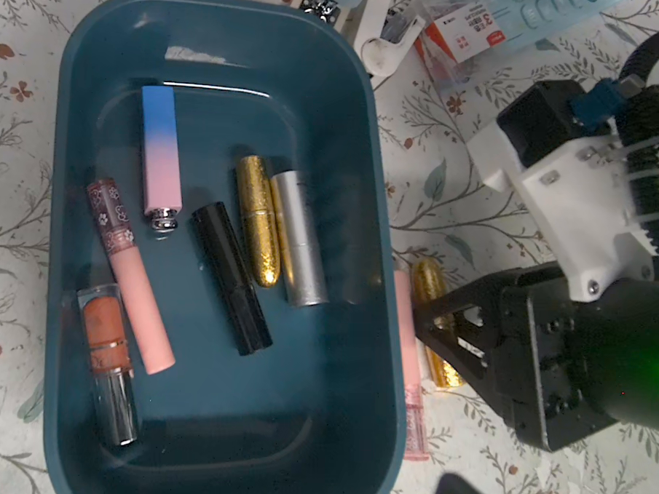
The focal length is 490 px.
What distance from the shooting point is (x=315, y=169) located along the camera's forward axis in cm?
31.1

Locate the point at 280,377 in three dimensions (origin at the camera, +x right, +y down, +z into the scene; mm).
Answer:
(-31, 71, 292)

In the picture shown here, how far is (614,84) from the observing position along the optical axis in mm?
253

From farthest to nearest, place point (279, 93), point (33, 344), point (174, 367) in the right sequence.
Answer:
point (279, 93), point (174, 367), point (33, 344)

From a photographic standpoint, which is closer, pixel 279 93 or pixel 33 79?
pixel 33 79

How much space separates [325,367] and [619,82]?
0.187 m

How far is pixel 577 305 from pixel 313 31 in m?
0.173

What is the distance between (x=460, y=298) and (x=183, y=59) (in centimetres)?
19.7

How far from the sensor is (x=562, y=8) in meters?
0.426

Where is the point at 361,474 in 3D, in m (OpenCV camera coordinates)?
(0.012, 0.102, 0.254)

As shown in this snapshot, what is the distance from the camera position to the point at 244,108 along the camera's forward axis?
1.009 ft

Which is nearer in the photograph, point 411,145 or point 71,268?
point 71,268

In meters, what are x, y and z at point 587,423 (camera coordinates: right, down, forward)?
(0.104, 0.071, 0.257)

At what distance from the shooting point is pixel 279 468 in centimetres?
27.7

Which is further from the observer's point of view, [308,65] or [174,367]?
[308,65]

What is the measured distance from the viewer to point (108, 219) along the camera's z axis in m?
0.243

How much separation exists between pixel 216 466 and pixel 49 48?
24.9cm

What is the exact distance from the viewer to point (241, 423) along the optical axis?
0.277 meters

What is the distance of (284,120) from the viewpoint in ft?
1.042

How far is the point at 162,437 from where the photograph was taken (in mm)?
255

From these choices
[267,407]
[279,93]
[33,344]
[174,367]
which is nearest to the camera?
[33,344]

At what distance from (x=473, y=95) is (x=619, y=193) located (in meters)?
0.169

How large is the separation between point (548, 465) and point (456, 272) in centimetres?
12.5
